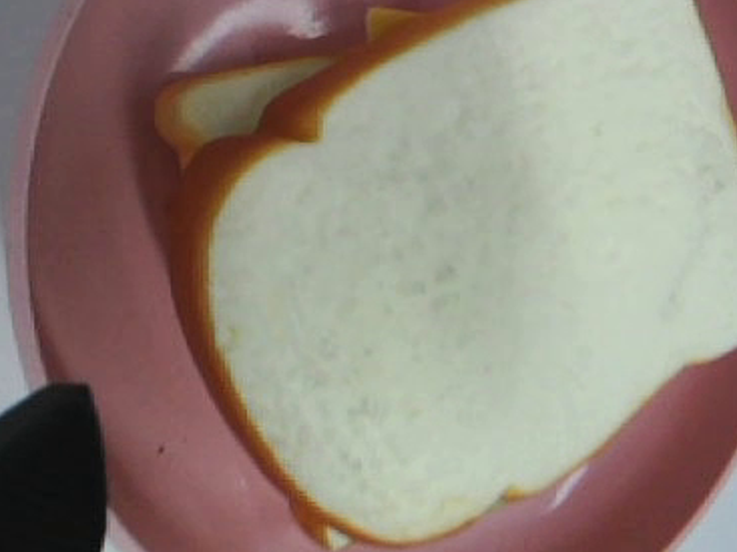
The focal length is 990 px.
Input: Advance the TCP 4.9 centimeters along its approach direction: would it remain short of the sandwich located at (480, 278)?
Output: yep
Input: I need to line up with the sandwich located at (480, 278). How far sideways?
Output: right: 0.6 centimeters
